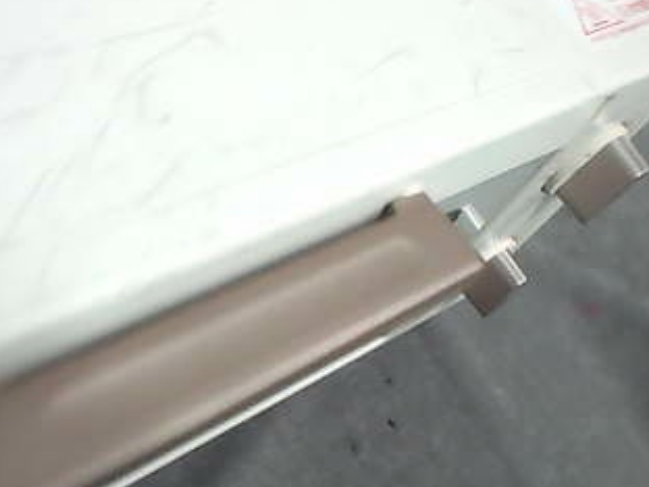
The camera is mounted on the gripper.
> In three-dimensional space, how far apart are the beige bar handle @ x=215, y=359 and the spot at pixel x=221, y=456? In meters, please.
Estimated: 0.208 m.
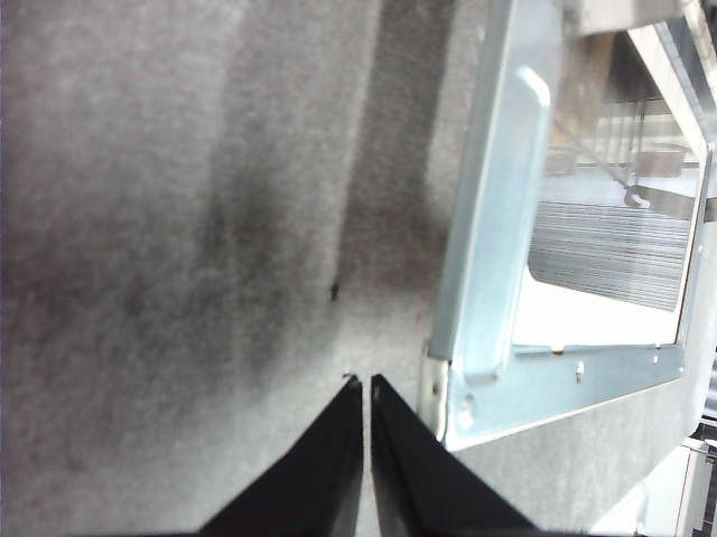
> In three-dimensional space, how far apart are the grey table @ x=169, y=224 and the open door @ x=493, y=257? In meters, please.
Estimated: 0.072 m.
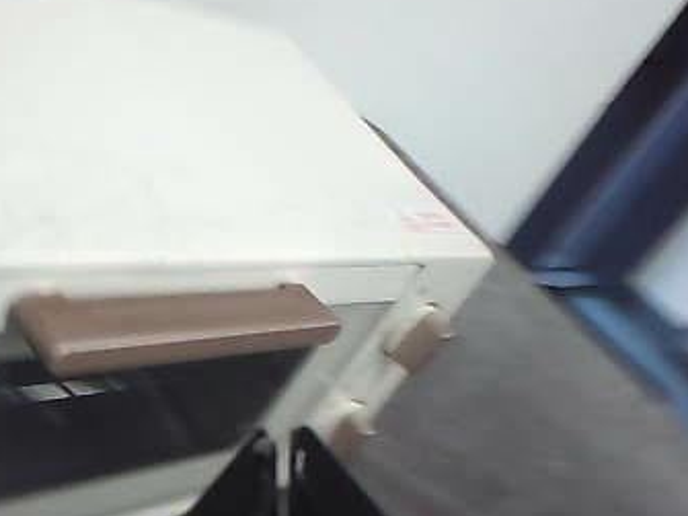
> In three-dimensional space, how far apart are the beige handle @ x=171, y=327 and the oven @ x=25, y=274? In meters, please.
Estimated: 0.052 m.
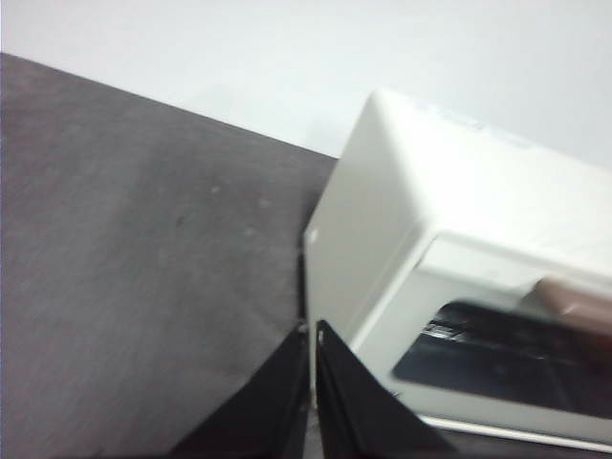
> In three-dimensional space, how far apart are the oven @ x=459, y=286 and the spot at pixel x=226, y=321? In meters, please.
Estimated: 0.214 m.
